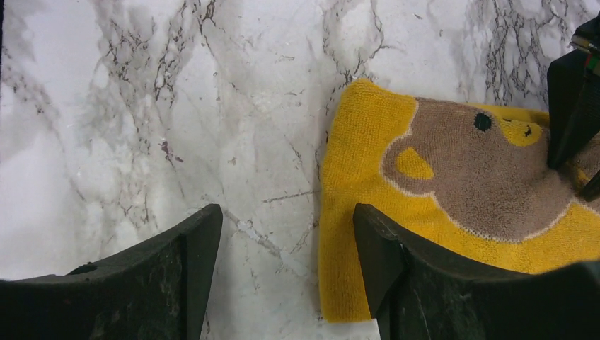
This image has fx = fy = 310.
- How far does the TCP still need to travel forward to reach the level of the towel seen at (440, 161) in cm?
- 3.8 cm along the approach axis.
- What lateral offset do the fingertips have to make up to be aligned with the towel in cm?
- Best guess: 8.9 cm right.
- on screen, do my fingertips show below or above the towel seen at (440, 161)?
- The fingertips appear below the towel seen at (440, 161) in the shot.
